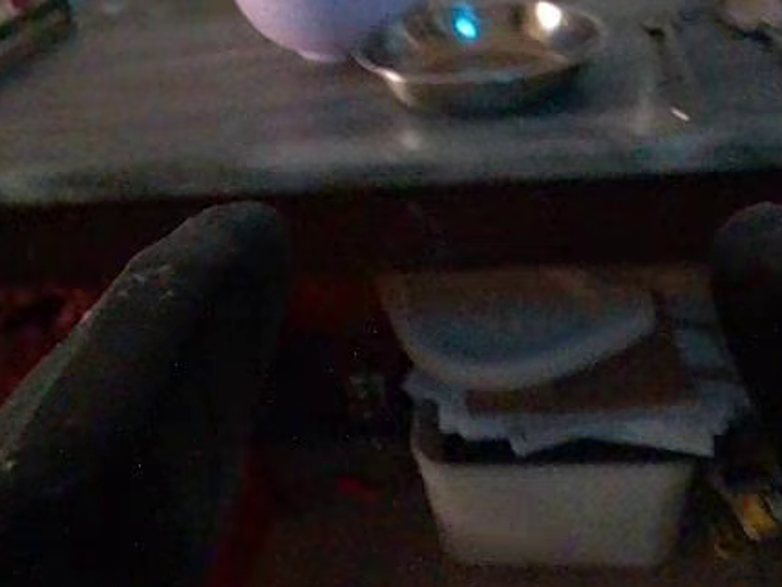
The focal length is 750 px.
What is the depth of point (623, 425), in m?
0.731
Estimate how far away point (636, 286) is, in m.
0.843
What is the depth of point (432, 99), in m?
0.369
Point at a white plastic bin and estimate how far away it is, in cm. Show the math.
Pixel: (501, 512)
Endpoints: (425, 483), (679, 528)
Size in the image = sqrt((679 - 425)^2 + (528 - 483)^2) = 258 px
Real size ≈ 28.1 cm
Distance = focal length * real size / size in the image = 750 * 28.1 / 258 = 81.7 cm
